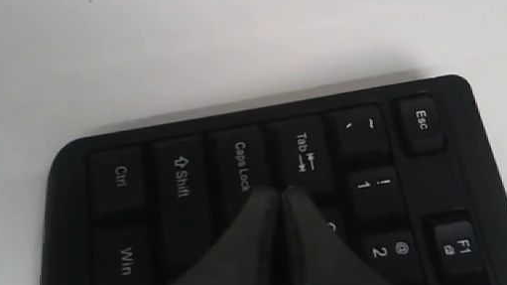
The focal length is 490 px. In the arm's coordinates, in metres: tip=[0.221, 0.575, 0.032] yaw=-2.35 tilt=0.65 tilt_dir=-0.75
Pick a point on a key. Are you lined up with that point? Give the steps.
Key: pixel (116, 171)
Going straight down, the gripper lands at: (277, 251)
Error right in the picture ≈ -0.051 m
Error up in the picture ≈ 0.023 m
Picture right, in the arm's axes = (cos(yaw), sin(yaw)) = (cos(-2.35), sin(-2.35)) = (-0.703, -0.711)
Picture up, in the arm's axes = (-sin(yaw), cos(yaw)) = (0.711, -0.703)
Move = error right × picture right + error up × picture up = -0.051 × (-0.703, -0.711) + 0.023 × (0.711, -0.703) = (0.052, 0.020) m
Target = tip + move = (0.221, 0.575) + (0.052, 0.020) = (0.273, 0.595) m
Distance to move = √(0.052² + 0.020²) = 0.056 m
Lined up (within 0.02 m)? 0.056 ≥ 0.02, so no
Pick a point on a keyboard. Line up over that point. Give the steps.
Keyboard: pixel (394, 161)
Going straight down, the gripper lands at: (277, 251)
Error right in the picture ≈ 0.035 m
Error up in the picture ≈ 0.027 m
Picture right, in the arm's axes = (cos(yaw), sin(yaw)) = (cos(-2.35), sin(-2.35)) = (-0.703, -0.711)
Picture up, in the arm's axes = (-sin(yaw), cos(yaw)) = (0.711, -0.703)
Move = error right × picture right + error up × picture up = 0.035 × (-0.703, -0.711) + 0.027 × (0.711, -0.703) = (-0.005, -0.044) m
Target = tip + move = (0.221, 0.575) + (-0.005, -0.044) = (0.216, 0.531) m
Distance to move = √((-0.005)² + (-0.044)²) = 0.044 m
Lined up before the move (within 0.02 m)? 0.044 ≥ 0.02, so no
